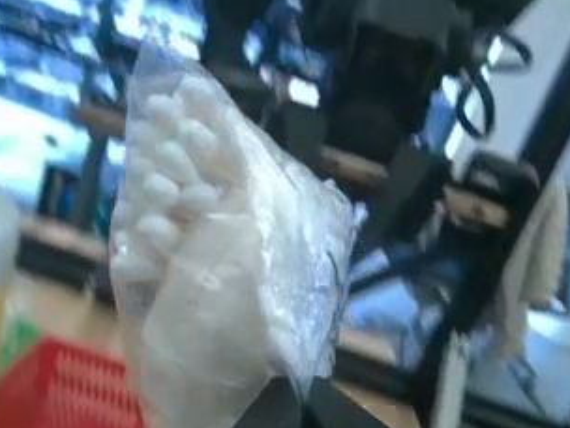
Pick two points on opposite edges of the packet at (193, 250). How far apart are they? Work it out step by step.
Actual size: about 4.6 cm
Edges: (110, 239), (346, 270)
Apparent size = sqrt((346 - 110)^2 + (270 - 239)^2) = 238 px
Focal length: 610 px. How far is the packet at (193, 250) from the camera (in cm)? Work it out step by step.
Distance = focal length * actual size / apparent size = 610 * 4.6 / 238 = 11.8 cm
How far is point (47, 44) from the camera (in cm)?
403.9
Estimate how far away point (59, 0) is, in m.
4.05
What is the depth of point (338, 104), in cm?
32.9
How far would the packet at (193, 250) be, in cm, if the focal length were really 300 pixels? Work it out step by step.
Distance = focal length * actual size / apparent size = 300 * 4.6 / 238 = 5.8 cm
